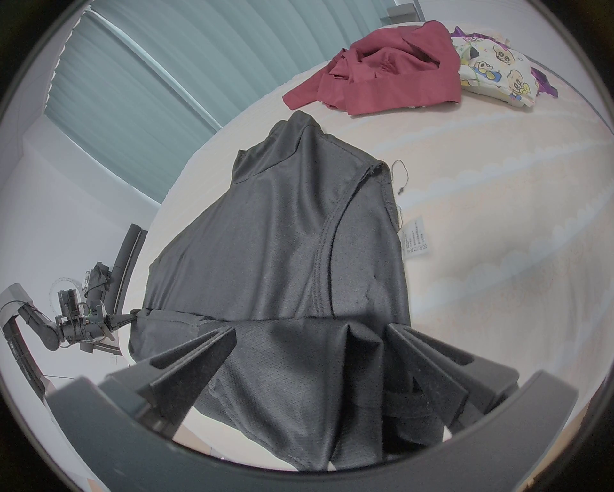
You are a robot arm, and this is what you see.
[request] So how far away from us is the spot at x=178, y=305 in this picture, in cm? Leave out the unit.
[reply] 20.9
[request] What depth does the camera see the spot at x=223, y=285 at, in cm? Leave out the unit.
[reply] 17.1
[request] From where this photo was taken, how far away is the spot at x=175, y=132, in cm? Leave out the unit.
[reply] 114.7
